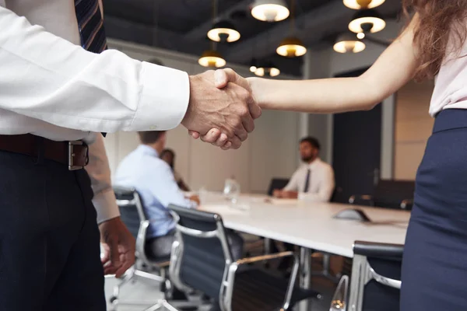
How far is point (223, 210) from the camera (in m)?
2.75
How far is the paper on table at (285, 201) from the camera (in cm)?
354.2
